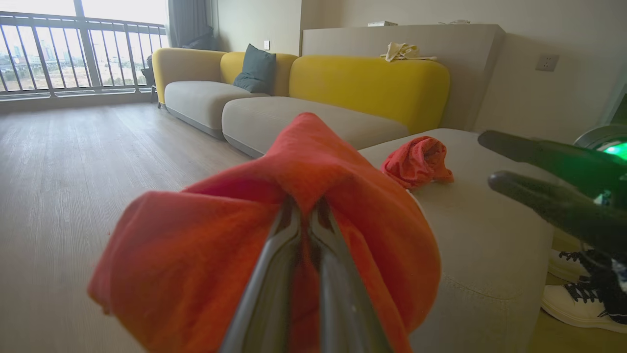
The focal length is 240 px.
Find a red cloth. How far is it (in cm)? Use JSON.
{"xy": [414, 167], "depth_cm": 49.2}
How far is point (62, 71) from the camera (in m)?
2.340
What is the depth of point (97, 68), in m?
2.557
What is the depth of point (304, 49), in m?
2.007
